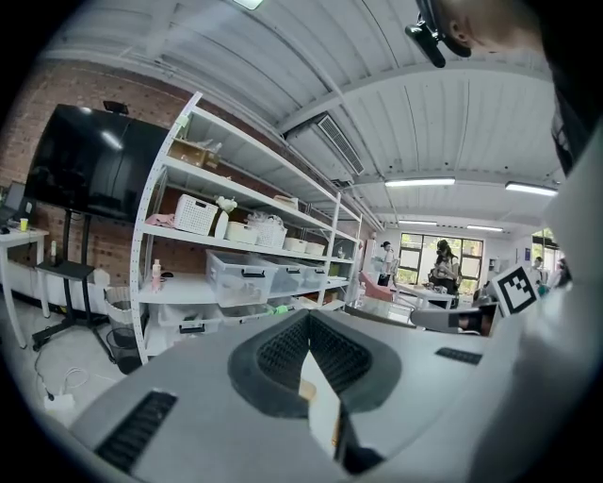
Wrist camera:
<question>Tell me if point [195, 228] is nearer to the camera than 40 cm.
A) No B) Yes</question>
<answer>A) No</answer>
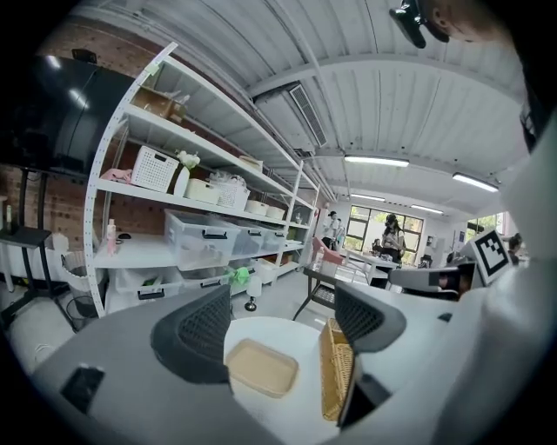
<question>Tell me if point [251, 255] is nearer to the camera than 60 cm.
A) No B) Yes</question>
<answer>A) No</answer>
